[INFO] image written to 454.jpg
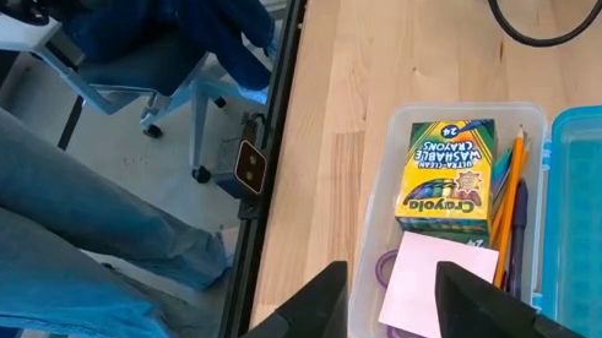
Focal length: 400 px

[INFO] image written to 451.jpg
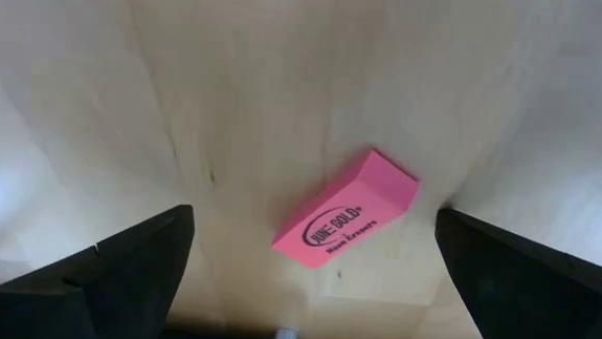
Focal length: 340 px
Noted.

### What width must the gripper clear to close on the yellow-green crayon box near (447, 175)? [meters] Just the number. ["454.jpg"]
0.071

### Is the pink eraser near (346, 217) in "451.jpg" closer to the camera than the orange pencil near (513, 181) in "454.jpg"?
yes

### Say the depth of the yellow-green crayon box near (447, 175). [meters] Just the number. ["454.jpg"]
0.318

